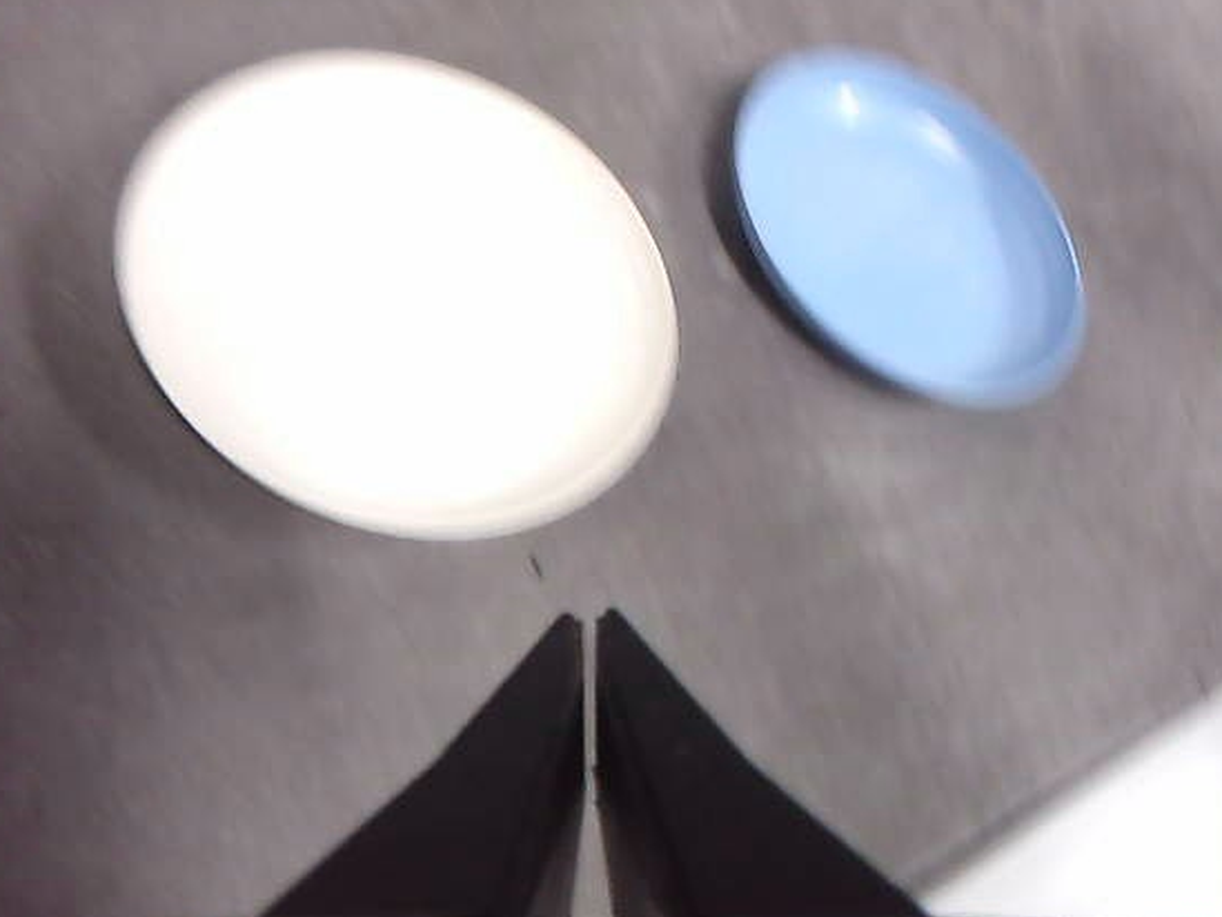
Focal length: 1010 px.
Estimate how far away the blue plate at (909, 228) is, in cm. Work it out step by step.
True size ≈ 20.2 cm
Edge pixels: (753, 82), (1054, 383)
Size in the image = √((1054 - 753)² + (383 - 82)²) = 426 px
Depth = focal length · true size / size in the image = 1010 · 20.2 / 426 = 47.9 cm
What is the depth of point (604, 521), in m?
0.382
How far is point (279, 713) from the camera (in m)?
0.308
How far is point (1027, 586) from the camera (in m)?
0.448
